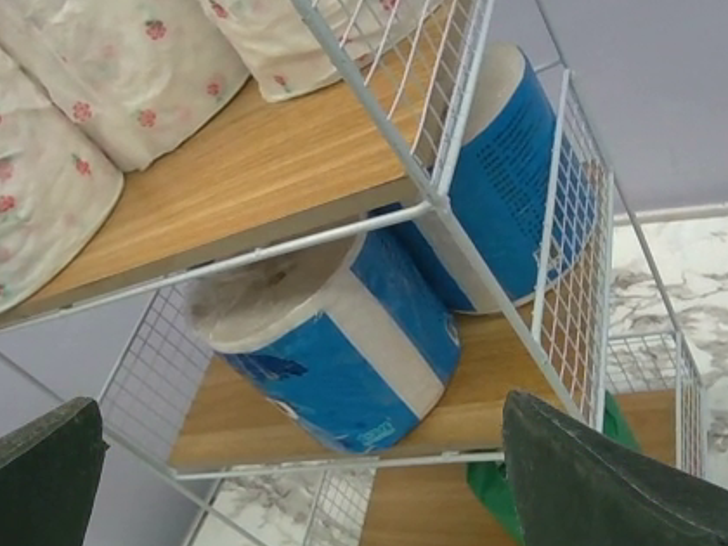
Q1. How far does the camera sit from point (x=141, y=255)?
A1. Its depth is about 0.28 m.

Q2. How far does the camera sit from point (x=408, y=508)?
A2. Its depth is about 0.61 m.

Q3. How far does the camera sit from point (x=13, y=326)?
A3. Its depth is about 0.33 m.

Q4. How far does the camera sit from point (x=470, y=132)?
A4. Its depth is about 0.31 m.

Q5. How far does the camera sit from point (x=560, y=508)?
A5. Its depth is about 0.11 m.

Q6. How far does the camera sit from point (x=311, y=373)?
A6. Its depth is about 0.31 m.

